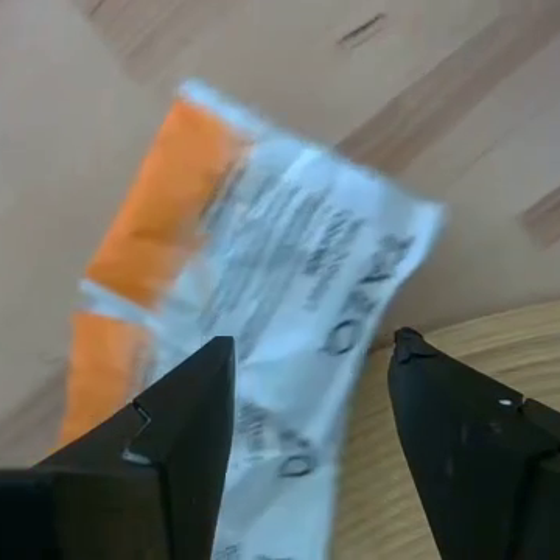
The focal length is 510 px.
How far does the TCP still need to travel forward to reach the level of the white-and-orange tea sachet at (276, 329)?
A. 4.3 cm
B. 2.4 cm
B. 2.4 cm
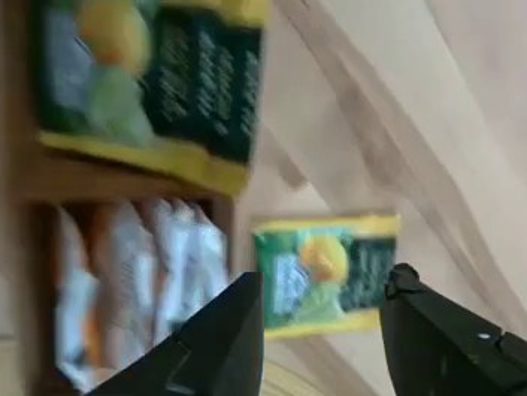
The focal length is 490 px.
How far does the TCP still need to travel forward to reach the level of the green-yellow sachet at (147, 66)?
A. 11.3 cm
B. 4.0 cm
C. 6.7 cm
C. 6.7 cm
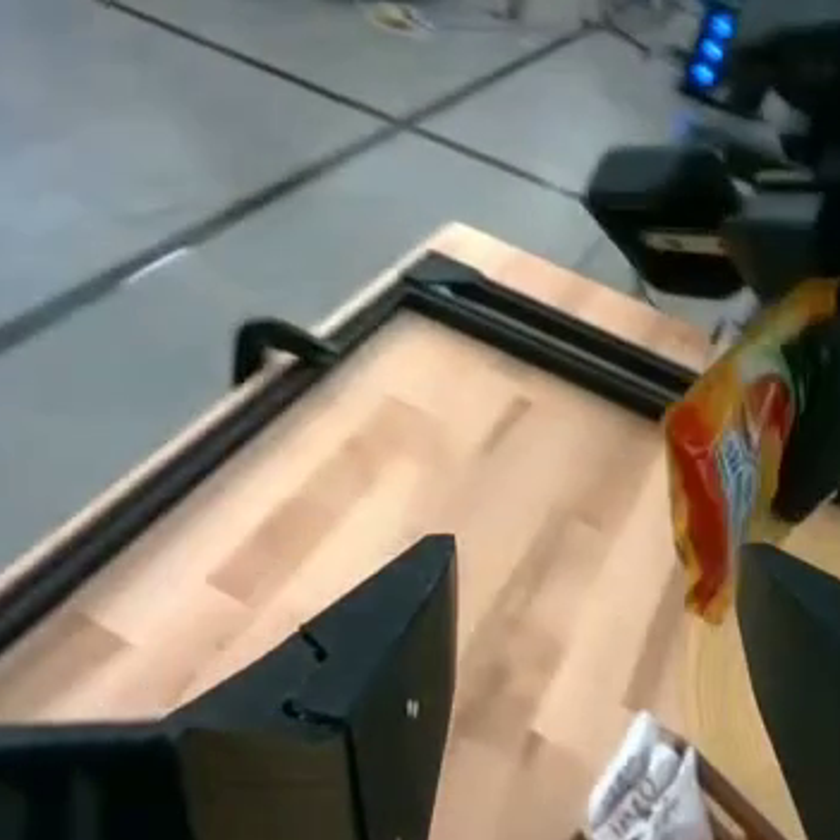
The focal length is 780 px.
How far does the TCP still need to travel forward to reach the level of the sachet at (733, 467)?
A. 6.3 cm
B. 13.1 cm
A. 6.3 cm
